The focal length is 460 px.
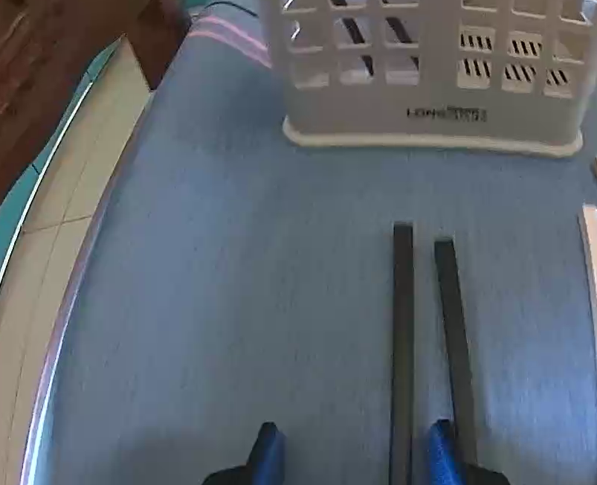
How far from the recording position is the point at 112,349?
13.2cm

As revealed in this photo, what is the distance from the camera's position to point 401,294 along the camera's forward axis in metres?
0.145

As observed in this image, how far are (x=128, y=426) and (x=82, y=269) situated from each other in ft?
0.186

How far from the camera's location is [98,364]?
129 mm

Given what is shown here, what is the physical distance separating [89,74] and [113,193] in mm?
1188

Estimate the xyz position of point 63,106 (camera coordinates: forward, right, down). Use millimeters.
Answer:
(148, -86, -53)

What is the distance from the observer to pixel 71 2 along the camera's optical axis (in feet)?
0.492

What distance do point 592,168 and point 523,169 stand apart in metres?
0.033

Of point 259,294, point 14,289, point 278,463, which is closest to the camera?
point 278,463

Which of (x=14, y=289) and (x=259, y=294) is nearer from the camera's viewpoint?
(x=259, y=294)

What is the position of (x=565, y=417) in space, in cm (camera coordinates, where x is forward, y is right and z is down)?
(10.9, 7.7, 4.9)

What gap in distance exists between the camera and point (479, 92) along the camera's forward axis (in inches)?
6.45

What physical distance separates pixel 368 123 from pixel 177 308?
0.107m

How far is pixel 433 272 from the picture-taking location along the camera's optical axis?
0.488ft

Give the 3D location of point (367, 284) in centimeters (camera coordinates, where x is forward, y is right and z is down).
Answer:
(15.0, 2.3, 1.4)

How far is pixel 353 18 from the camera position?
0.495 feet

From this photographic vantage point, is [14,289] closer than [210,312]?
No

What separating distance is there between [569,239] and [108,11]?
0.699ft

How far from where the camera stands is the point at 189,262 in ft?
0.517

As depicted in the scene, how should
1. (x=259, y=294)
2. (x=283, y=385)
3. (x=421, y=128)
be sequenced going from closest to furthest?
(x=283, y=385)
(x=259, y=294)
(x=421, y=128)

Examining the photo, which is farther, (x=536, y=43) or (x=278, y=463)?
(x=536, y=43)

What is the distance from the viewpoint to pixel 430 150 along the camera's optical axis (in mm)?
187

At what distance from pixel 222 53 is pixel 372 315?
0.153 m
